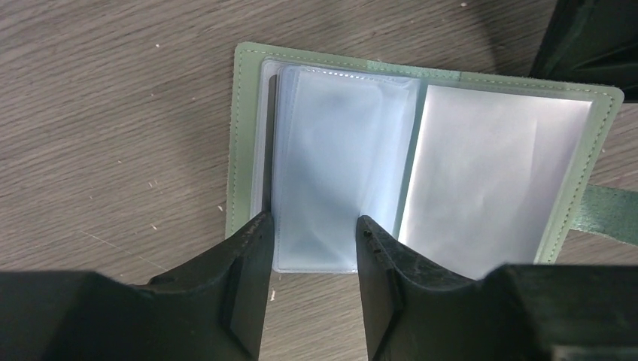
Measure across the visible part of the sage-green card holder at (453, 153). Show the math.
True size: about 17.2 cm
Edge pixels: (230, 155), (590, 171)
Size in the image = sqrt((590 - 230)^2 + (171 - 155)^2) = 360 px
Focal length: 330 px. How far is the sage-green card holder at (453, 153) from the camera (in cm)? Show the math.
Depth = focal length * true size / size in the image = 330 * 17.2 / 360 = 15.8 cm
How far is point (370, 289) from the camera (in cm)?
9.9
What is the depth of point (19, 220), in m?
0.155
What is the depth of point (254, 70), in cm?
14.5
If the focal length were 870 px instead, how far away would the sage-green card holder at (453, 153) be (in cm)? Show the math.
Depth = focal length * true size / size in the image = 870 * 17.2 / 360 = 41.6 cm
